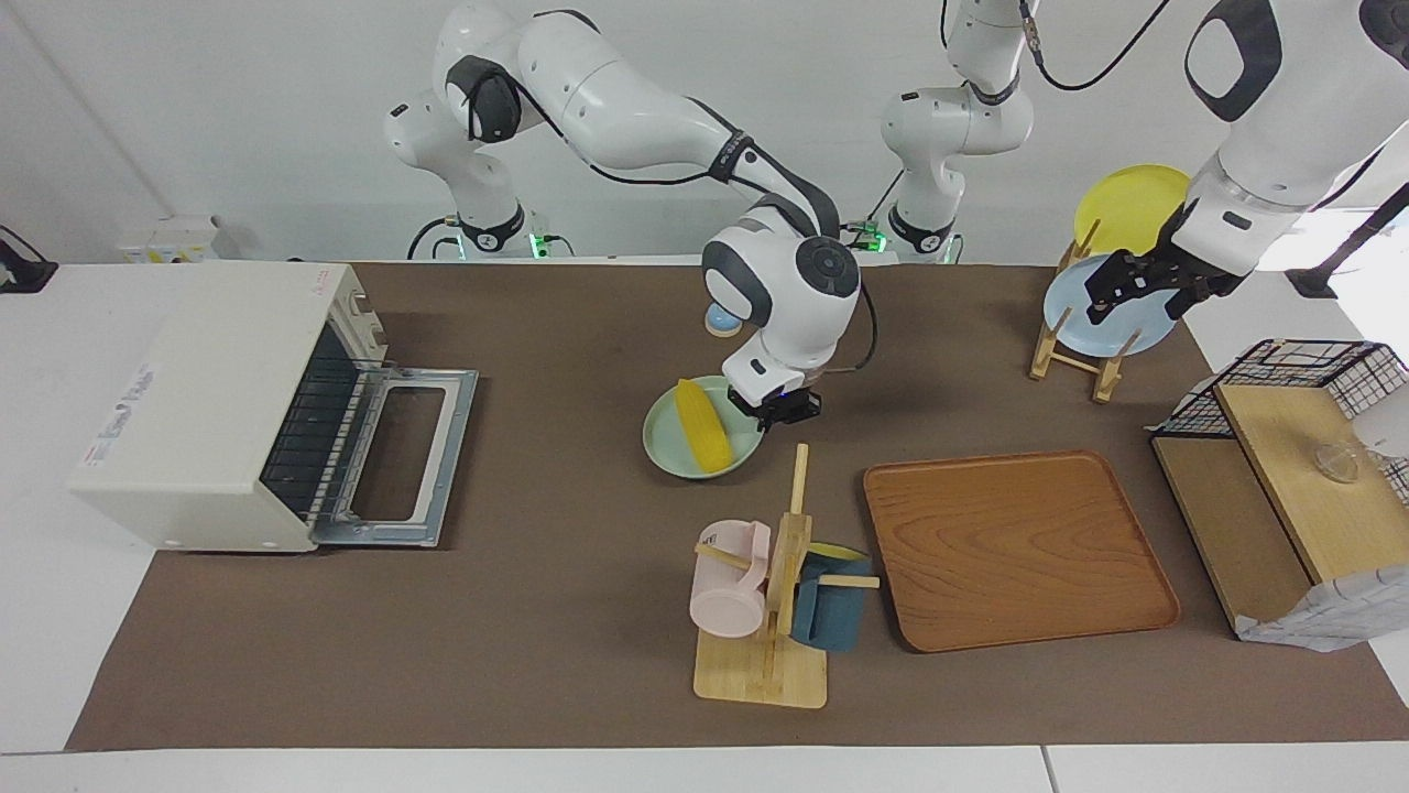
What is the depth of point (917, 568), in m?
0.904
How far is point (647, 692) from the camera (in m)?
0.819
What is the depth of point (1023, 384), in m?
1.097
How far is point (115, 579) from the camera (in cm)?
88.1
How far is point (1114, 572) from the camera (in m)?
0.912
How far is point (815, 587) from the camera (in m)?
0.670
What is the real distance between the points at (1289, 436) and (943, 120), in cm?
65.9
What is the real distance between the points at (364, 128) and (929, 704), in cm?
173.5
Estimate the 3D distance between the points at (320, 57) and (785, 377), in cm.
142.7
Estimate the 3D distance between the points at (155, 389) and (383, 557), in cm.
33.3
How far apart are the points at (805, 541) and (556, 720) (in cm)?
42.3
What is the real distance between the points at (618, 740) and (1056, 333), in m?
0.900
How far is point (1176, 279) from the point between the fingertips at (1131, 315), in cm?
9.5
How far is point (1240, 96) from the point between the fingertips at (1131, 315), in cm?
26.9
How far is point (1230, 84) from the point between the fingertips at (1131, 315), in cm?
27.3
